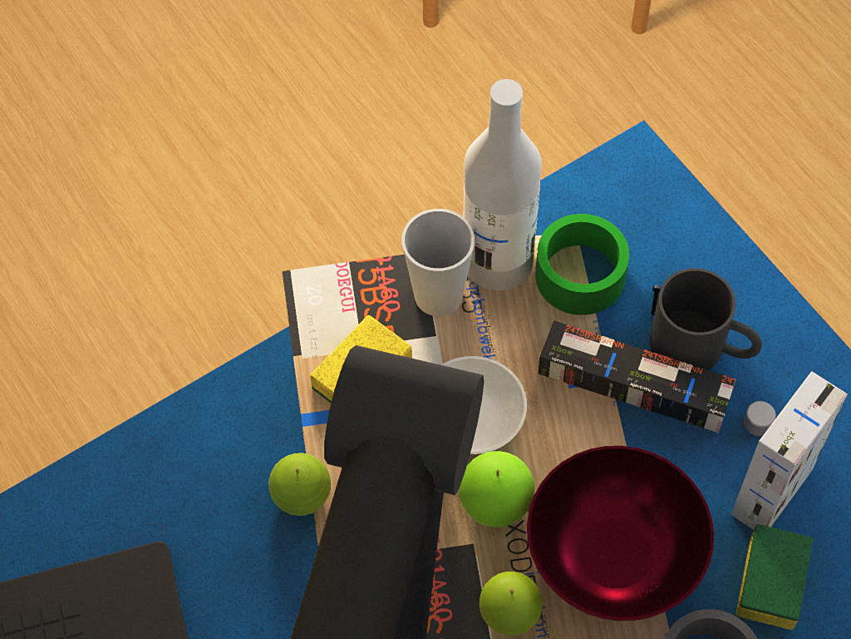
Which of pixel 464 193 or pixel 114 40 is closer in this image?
pixel 464 193

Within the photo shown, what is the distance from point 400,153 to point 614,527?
4.595 feet

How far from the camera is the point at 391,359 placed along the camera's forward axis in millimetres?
1200

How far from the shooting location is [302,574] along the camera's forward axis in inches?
65.17

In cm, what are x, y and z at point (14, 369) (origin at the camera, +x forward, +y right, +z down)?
(276.3, -67.1, 8.2)

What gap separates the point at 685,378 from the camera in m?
1.711

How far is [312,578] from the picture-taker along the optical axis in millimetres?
1147

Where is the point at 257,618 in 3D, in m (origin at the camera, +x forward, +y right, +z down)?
(1.634, -0.163, 0.289)

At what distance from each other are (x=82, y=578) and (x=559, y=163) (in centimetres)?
151.4

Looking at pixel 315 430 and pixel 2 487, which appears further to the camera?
pixel 2 487

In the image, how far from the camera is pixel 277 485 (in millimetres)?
1647

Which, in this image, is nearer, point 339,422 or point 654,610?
point 339,422

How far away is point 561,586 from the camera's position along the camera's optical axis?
1.615 metres

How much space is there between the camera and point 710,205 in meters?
1.856

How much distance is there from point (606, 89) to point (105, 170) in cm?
89.6

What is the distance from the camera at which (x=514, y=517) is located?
1.637m

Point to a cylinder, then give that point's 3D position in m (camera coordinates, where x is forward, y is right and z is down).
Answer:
[759, 418], at (1.706, 0.336, 0.099)

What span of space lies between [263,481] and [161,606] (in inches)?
6.43
